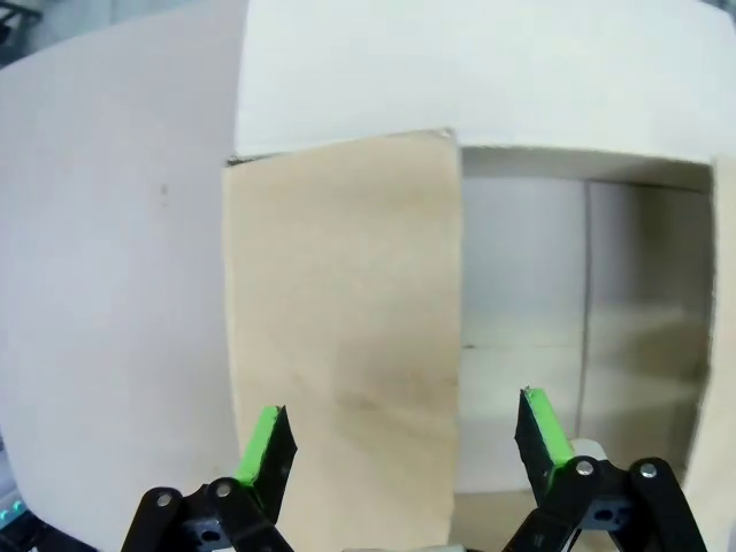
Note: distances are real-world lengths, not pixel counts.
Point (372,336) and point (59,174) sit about 351mm from each other.
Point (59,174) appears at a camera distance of 305mm.
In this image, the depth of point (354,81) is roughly 188mm.
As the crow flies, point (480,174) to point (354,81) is 113mm.
